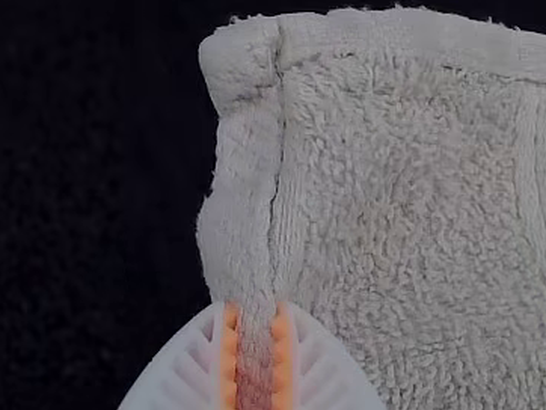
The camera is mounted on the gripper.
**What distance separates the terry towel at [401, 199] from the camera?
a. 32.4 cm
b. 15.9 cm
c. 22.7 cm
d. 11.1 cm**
b

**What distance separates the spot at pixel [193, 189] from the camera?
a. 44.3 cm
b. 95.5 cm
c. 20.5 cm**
c

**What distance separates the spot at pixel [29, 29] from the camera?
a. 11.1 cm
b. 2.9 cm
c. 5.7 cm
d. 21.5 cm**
d

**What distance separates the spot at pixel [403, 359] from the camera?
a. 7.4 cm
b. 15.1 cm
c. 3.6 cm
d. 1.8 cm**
b

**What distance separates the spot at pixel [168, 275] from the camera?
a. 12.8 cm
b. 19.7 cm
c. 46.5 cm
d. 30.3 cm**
b

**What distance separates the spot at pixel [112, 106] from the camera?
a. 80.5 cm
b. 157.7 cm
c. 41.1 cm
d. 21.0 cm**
d

